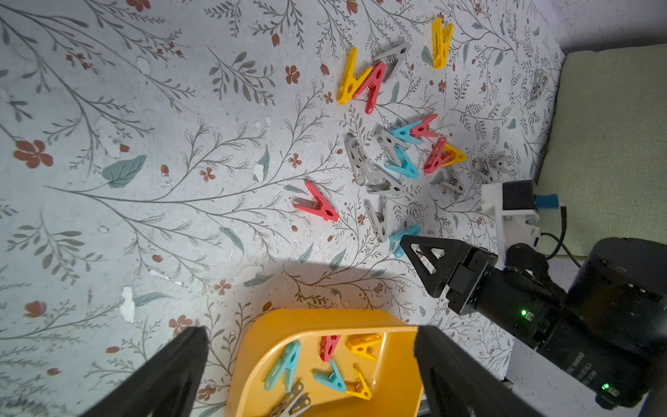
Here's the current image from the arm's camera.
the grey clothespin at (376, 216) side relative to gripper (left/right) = Right
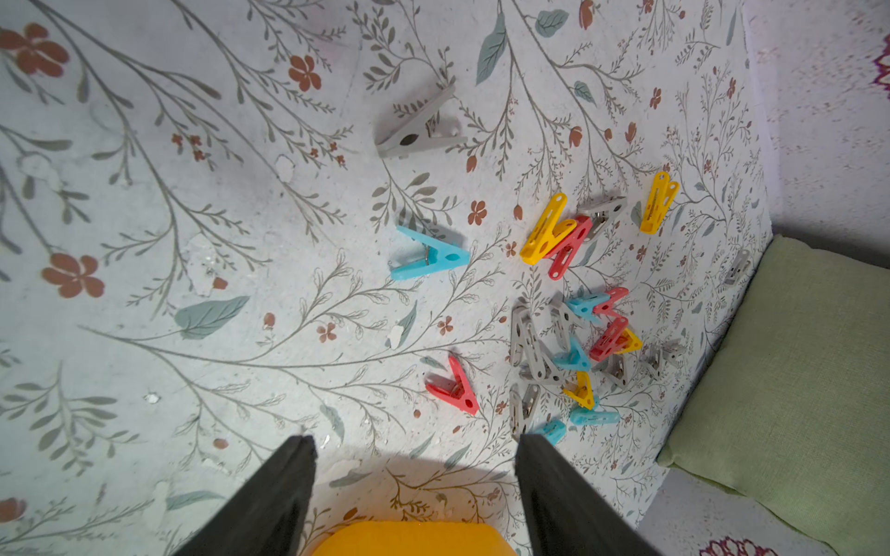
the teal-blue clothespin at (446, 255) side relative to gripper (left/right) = Right
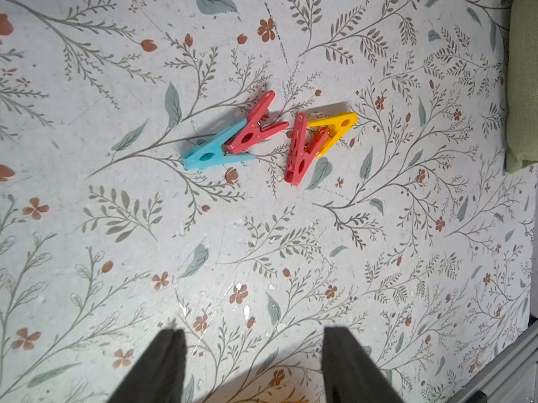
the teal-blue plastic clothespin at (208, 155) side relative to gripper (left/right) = Left
